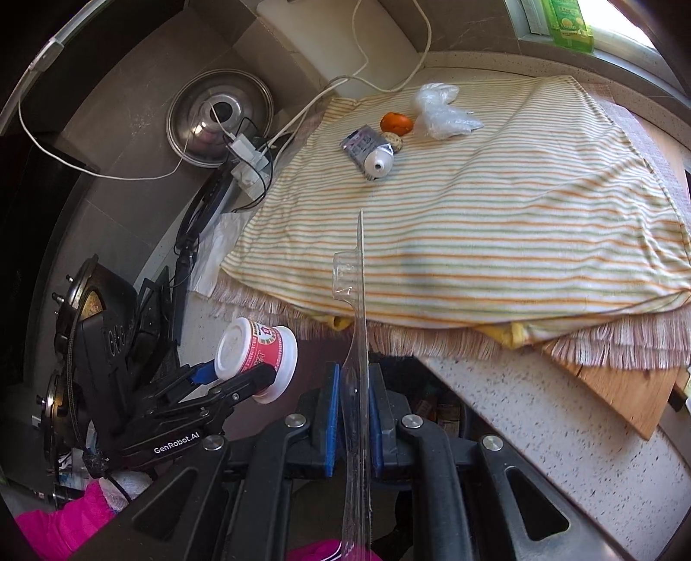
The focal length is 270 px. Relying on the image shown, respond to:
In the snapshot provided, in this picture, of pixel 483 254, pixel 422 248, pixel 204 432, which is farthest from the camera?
pixel 422 248

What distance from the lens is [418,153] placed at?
0.298 meters

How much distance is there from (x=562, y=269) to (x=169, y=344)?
0.552 m

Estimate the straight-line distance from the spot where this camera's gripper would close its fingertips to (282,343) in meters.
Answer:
0.099

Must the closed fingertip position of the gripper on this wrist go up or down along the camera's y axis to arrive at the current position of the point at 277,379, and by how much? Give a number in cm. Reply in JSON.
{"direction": "down", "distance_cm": 2.7}

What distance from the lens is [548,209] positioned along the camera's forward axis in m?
0.169

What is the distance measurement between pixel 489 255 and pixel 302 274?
19.9 centimetres

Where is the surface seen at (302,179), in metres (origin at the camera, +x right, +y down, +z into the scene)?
(-0.074, -0.195, 0.396)

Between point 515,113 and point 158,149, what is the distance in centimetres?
80.5

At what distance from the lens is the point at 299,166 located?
1.413 feet

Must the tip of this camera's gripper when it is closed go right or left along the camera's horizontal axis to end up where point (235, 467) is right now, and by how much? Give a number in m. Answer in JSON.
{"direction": "left", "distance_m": 0.033}

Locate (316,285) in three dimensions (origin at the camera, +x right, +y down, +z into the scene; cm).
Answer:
(-3.4, -1.5, 28.4)

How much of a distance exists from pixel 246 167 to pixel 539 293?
50.7cm

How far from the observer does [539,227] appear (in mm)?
168

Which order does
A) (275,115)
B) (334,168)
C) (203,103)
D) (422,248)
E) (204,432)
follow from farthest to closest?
(275,115) → (203,103) → (334,168) → (422,248) → (204,432)

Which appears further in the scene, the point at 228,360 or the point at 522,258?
the point at 228,360

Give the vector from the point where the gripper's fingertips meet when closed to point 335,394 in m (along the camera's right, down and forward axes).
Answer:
(-0.006, -0.003, -0.038)

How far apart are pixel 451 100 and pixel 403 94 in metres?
0.127

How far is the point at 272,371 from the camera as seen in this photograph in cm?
19.2

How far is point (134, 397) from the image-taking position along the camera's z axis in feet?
0.498

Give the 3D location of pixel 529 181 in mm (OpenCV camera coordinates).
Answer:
(171, -111, 190)

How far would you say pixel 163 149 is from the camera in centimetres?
50.7

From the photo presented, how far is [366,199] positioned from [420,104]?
7.46 inches

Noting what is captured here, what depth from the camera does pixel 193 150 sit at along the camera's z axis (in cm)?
53.9

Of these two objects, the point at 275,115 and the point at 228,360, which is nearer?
the point at 228,360

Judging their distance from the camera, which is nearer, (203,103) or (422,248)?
(422,248)

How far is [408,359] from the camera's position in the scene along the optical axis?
0.227 m
